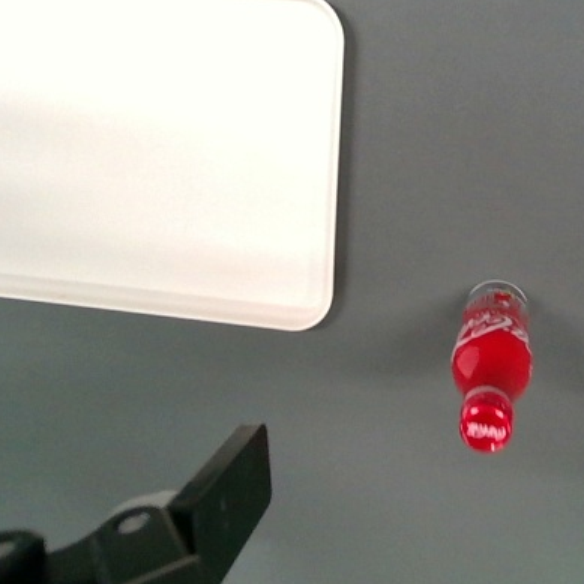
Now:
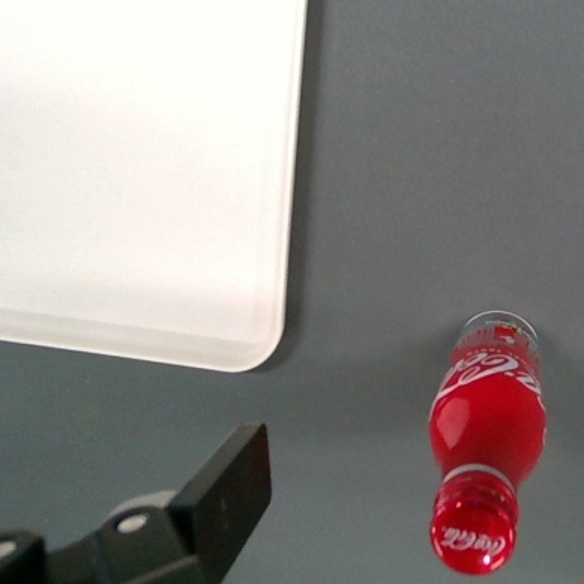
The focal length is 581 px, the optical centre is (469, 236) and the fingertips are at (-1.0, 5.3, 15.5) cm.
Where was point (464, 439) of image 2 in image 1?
[476, 373]
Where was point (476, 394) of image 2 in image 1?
[484, 343]
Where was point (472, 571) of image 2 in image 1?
[486, 449]
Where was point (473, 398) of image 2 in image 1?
[482, 346]
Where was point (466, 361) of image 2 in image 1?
[475, 320]
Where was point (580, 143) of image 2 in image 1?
[557, 152]
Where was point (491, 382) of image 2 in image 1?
[494, 335]
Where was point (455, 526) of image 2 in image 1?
[475, 423]
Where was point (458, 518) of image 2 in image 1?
[476, 418]
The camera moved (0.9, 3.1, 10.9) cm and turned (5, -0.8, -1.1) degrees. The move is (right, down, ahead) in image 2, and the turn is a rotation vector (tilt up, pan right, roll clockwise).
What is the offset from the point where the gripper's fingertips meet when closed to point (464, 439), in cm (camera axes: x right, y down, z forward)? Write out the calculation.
Match in image 1: (476, 373)
Lens distortion: small
With the camera's turn undone = (476, 373) rotated by (-5, 0.8, 1.1) degrees = (481, 428)
Parallax in x = 481 - 464 = 17 px
Pixels from centre = 481 - 469 = 12 px
Depth = (focal length * move right - pixels from centre * move ahead) / parallax = (581 * 0.9 - 12 * 10.9) / 17 = (522.9 - 130.8) / 17 = 392.1 / 17 = 23.1 cm
Right of the camera = (x - centre x) * depth / focal length = (464 - 469) * 23.1 / 581 = -0.2 cm
Down from the camera = (y - centre y) * depth / focal length = (439 - 236) * 23.1 / 581 = 8.1 cm
Offset = (right, down, depth) - fingertips = (-0.2, 8.1, 23.1) - (-1.0, 5.3, 15.5) = (0.8, 2.8, 7.6) cm
Between the fingers? no
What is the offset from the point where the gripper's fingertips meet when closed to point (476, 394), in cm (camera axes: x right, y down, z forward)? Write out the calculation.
Match in image 1: (484, 343)
Lens distortion: small, but the parallax is too slight for a reliable depth
Depth by eye: about 24.6 cm
Right of the camera = (x - centre x) * depth / focal length = (476 - 469) * 24.6 / 581 = 0.3 cm
Down from the camera = (y - centre y) * depth / focal length = (394 - 236) * 24.6 / 581 = 6.7 cm
Offset = (right, down, depth) - fingertips = (0.3, 6.7, 24.6) - (-1.0, 5.3, 15.5) = (1.3, 1.4, 9.1) cm
Between the fingers? no
